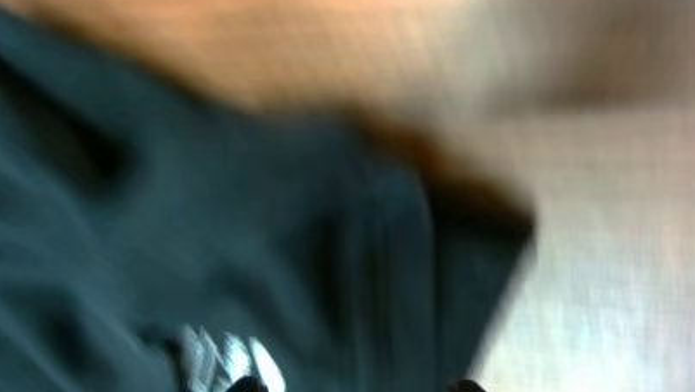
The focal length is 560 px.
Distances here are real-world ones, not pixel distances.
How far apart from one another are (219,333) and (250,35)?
0.094 meters

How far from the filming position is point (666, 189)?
129 mm

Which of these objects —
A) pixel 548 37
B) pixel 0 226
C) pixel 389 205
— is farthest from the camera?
pixel 0 226

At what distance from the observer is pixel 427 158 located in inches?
5.89

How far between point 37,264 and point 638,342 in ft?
0.672

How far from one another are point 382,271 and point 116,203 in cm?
9.2

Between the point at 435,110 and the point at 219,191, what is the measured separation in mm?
69

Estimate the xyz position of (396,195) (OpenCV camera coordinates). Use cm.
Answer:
(1.3, 0.0, 15.0)

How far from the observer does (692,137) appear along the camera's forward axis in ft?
0.407

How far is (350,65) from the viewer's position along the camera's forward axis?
14.9 centimetres

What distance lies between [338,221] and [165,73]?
0.234 feet

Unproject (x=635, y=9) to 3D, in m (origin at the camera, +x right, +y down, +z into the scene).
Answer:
(0.062, -0.040, 0.120)

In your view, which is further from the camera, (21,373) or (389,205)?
(21,373)

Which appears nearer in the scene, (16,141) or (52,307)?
(16,141)

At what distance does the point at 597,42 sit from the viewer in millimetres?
125

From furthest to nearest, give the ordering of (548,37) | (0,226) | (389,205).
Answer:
(0,226)
(389,205)
(548,37)

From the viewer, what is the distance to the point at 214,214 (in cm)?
17.1

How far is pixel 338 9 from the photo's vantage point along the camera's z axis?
14.6cm

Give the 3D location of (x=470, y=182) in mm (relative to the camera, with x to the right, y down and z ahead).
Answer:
(32, -3, 147)

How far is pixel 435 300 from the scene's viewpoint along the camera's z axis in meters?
0.155

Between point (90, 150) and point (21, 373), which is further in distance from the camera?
point (21, 373)

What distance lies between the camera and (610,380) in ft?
0.493

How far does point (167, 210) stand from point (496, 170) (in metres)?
0.101
